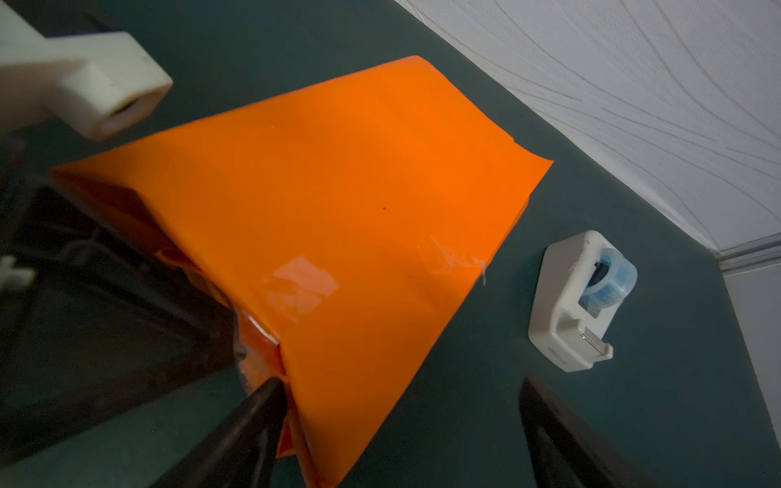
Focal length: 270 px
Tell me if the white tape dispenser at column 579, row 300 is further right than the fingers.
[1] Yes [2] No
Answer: 1
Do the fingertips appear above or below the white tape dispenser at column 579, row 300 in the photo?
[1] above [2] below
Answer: 2
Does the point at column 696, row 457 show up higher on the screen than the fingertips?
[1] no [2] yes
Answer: 1
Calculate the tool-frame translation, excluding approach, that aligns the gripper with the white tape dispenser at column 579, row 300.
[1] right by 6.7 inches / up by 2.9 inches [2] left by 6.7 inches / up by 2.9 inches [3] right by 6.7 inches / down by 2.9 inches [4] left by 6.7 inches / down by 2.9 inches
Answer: 3
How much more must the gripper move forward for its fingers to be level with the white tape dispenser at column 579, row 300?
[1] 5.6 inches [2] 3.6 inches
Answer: 1
